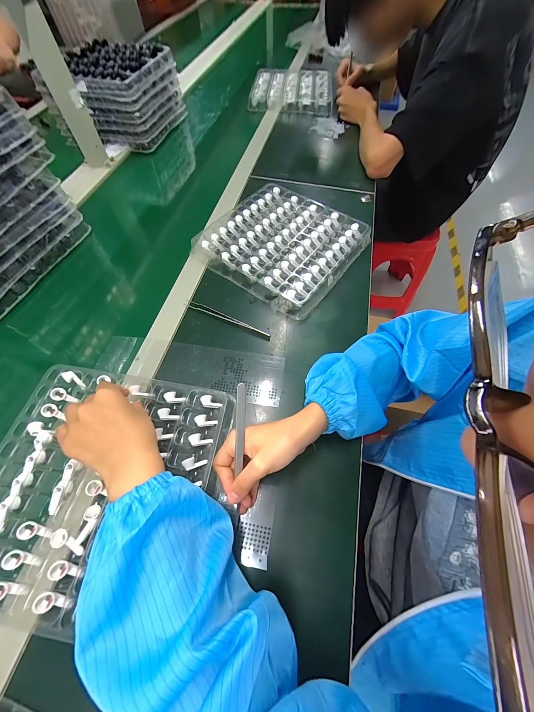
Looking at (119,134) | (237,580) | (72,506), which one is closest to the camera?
(237,580)

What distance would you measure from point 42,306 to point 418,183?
98.0 cm

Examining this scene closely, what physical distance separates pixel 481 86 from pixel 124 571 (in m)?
1.028

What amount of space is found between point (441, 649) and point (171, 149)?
1109 mm

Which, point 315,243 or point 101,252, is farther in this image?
point 101,252

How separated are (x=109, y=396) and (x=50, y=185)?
0.468 metres

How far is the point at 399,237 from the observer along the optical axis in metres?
0.973

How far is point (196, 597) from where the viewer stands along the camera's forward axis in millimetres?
189

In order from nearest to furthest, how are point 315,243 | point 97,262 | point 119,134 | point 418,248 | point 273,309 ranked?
1. point 273,309
2. point 315,243
3. point 97,262
4. point 119,134
5. point 418,248

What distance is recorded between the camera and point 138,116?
2.130 feet

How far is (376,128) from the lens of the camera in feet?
1.910

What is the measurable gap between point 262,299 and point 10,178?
437 mm

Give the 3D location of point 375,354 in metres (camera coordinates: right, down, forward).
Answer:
(0.140, -0.002, 0.343)

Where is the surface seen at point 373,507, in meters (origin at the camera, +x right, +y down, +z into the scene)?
(0.183, 0.259, 0.457)

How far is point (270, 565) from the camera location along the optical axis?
0.920 feet

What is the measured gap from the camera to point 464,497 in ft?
0.906

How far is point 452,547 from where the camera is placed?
0.886ft

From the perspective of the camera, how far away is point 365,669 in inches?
11.02

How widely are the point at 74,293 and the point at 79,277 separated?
0.037 m

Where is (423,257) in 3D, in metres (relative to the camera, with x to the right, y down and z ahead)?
(0.629, -0.396, 1.071)

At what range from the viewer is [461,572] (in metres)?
0.245

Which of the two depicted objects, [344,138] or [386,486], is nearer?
[386,486]

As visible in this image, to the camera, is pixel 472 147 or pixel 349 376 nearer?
pixel 349 376
